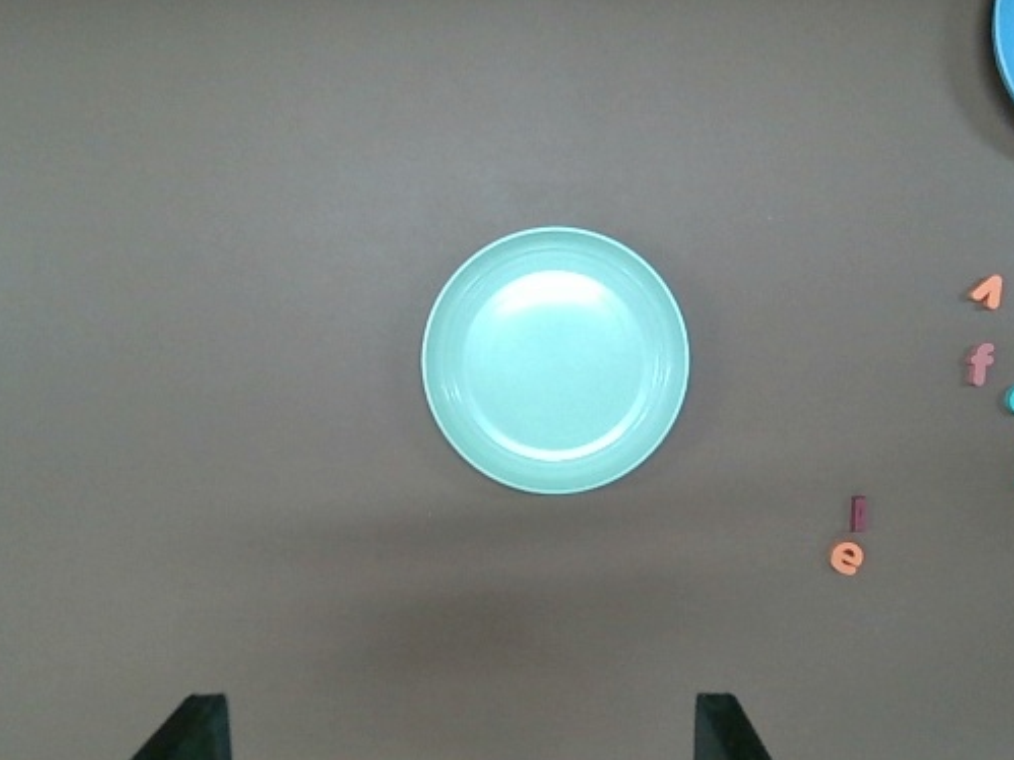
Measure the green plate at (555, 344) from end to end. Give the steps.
True size: about 19.6 cm
Edges: (555, 228), (555, 492)
Size in pixels = 492 - 228 = 264 px
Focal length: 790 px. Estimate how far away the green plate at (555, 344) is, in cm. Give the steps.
Depth = focal length * true size / size in pixels = 790 * 19.6 / 264 = 58.7 cm
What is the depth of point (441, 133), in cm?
58.8
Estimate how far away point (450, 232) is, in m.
0.596
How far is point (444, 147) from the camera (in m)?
0.589
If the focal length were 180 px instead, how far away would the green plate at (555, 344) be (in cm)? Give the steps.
Depth = focal length * true size / size in pixels = 180 * 19.6 / 264 = 13.4 cm
